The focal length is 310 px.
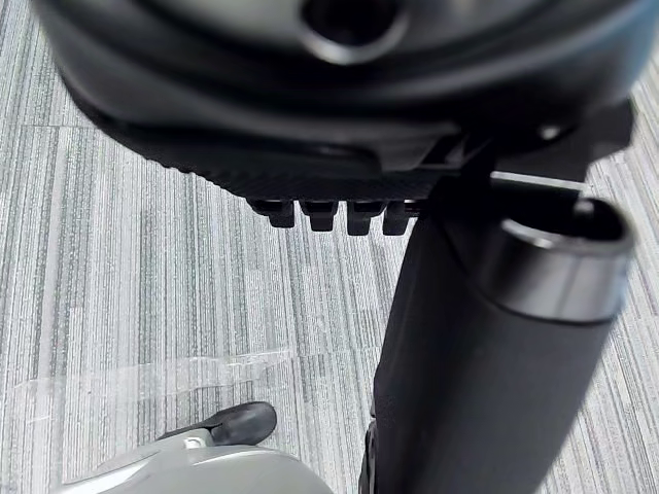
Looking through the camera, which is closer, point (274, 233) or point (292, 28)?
point (292, 28)

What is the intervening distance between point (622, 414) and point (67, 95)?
145.5cm

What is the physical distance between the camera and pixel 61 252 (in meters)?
0.538

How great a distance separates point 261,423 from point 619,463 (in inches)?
33.64

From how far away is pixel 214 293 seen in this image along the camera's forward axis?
577 mm

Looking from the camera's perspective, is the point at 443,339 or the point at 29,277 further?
the point at 29,277

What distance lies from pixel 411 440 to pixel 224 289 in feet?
1.899

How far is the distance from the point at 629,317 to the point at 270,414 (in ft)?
3.309

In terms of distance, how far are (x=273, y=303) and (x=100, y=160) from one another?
0.430 meters

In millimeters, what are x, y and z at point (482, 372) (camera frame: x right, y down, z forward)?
(19, 15, 41)

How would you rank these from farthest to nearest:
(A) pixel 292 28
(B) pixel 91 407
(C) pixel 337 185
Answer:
1. (B) pixel 91 407
2. (C) pixel 337 185
3. (A) pixel 292 28

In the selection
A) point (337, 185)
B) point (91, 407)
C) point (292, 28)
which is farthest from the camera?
point (91, 407)

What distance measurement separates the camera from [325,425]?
0.570 m

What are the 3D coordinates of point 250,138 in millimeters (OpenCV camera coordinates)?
(-14, -18, 45)

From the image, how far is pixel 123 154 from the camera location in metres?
0.599

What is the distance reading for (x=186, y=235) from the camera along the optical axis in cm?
59.1

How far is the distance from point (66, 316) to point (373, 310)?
55.0cm

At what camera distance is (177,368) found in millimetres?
535

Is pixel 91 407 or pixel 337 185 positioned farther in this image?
pixel 91 407

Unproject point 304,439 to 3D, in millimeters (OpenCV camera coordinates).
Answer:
(-70, 320, 555)

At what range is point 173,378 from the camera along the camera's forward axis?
1.742ft

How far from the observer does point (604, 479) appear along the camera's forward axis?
2.281ft

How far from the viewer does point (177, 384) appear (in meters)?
0.530
